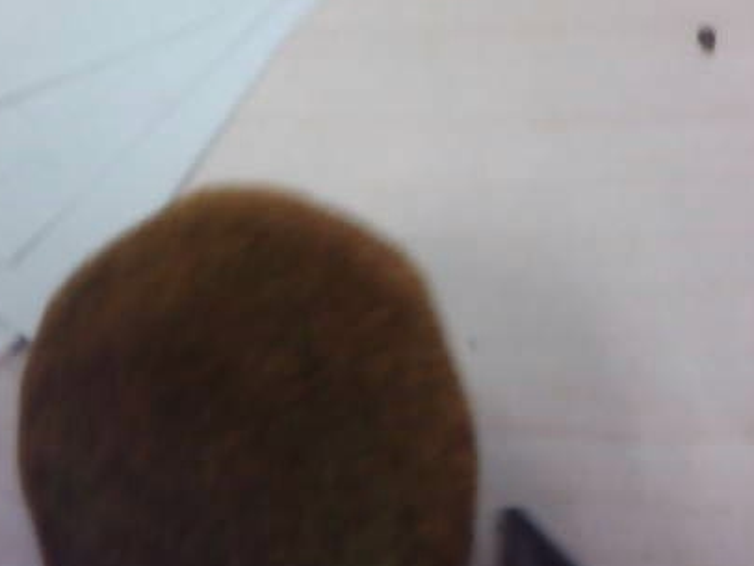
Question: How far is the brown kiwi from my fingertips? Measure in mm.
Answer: The gap is 18 millimetres.

